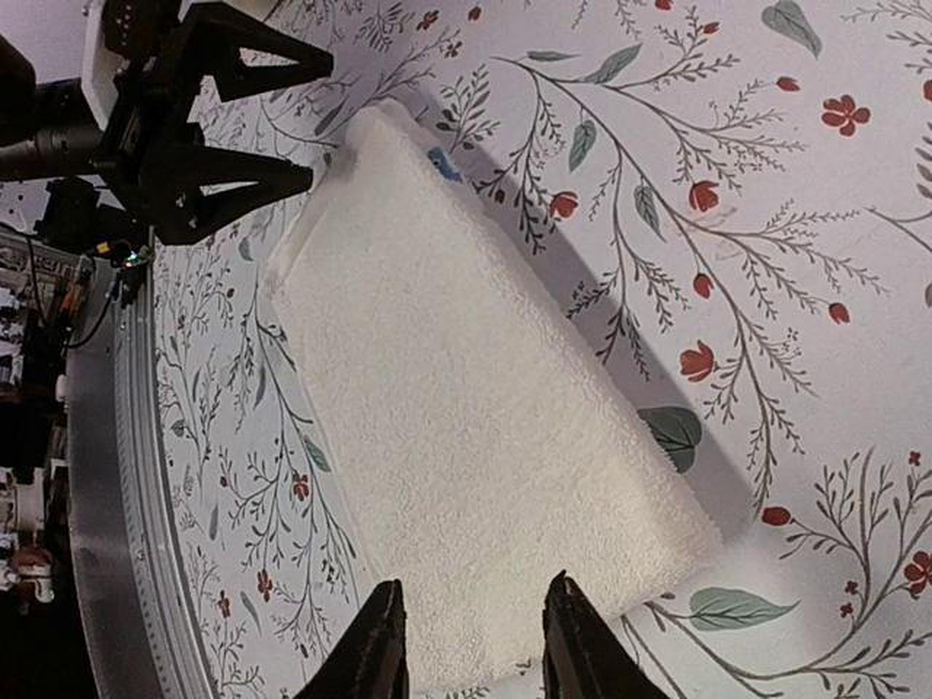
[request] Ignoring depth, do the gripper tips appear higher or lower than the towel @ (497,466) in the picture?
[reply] The gripper tips are lower in the picture.
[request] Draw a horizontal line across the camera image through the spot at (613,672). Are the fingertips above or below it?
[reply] In the camera image, the fingertips are above the spot at (613,672).
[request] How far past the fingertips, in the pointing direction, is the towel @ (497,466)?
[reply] 2.6 inches or so.
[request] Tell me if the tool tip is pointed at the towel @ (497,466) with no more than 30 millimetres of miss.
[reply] Yes
